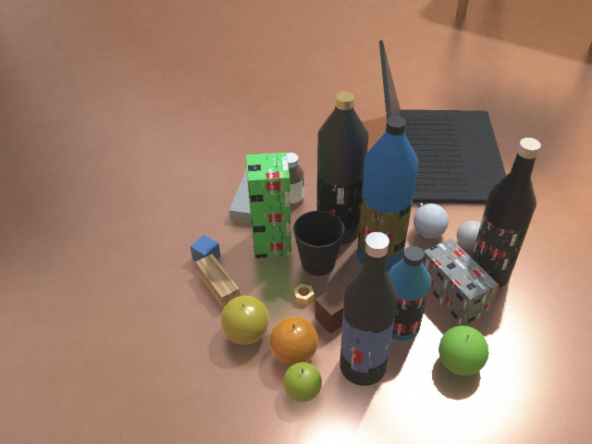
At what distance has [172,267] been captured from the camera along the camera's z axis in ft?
3.859

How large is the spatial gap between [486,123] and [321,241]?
21.65 inches

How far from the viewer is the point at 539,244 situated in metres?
1.204

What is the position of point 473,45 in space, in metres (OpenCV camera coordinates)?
(0.490, -0.487, 1.725)

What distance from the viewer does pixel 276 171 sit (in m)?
1.063

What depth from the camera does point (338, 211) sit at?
1.146m

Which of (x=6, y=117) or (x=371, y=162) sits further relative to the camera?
(x=6, y=117)

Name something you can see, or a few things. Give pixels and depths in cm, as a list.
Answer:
- nut (303, 289): 112.4 cm
- laptop (448, 149): 139.0 cm

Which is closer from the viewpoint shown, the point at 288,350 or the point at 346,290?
the point at 346,290

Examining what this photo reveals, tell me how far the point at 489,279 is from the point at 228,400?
47.3 centimetres

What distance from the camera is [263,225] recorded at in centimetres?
112.7

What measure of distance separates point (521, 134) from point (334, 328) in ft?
2.321

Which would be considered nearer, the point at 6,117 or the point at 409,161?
the point at 409,161

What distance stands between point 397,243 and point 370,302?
10.99 inches

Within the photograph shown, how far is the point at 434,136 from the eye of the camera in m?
1.424

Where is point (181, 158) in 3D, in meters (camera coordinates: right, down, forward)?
(-0.256, -0.142, 1.401)

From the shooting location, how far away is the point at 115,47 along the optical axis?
174.5cm

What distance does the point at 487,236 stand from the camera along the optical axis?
3.477 ft
